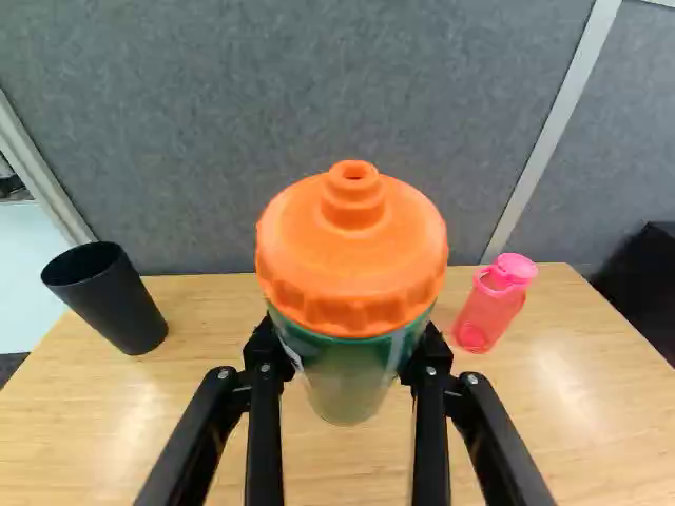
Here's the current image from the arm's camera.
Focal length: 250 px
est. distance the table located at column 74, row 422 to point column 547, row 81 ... 0.813 m
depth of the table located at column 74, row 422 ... 0.307 m
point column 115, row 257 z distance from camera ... 0.341 m
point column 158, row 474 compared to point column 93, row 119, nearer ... Point column 158, row 474
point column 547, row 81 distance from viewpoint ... 0.371 m
